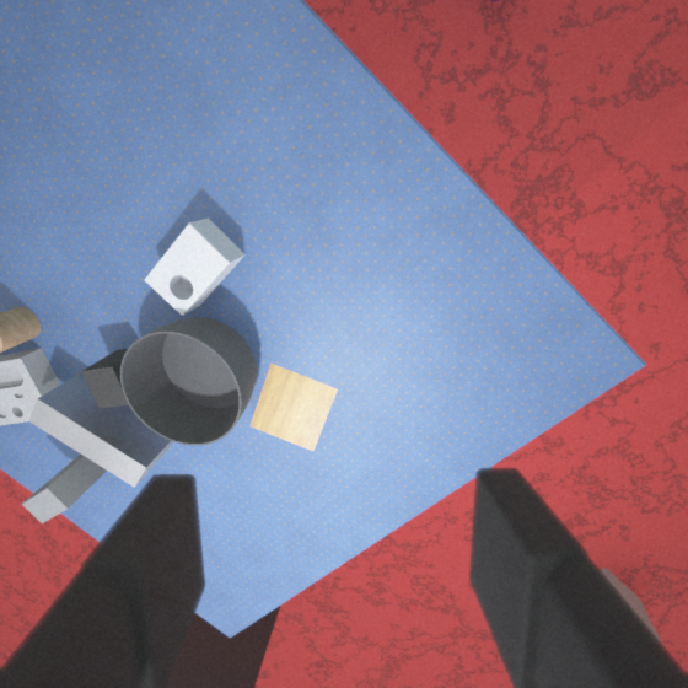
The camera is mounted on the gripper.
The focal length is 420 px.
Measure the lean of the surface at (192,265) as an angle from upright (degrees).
90°
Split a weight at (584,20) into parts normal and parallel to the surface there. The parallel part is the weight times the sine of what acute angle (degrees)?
0°
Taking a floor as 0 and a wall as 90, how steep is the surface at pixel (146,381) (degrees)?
83°
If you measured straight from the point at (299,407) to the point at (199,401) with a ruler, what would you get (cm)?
11.0 cm
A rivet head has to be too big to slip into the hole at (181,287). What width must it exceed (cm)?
2.2 cm
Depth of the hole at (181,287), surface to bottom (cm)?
2.0 cm
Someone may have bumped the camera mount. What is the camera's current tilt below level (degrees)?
65°
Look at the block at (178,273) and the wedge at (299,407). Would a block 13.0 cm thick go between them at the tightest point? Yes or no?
No
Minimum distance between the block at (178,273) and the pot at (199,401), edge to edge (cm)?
0.7 cm
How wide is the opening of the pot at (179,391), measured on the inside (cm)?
11.1 cm
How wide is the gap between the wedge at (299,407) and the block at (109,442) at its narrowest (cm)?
9.2 cm
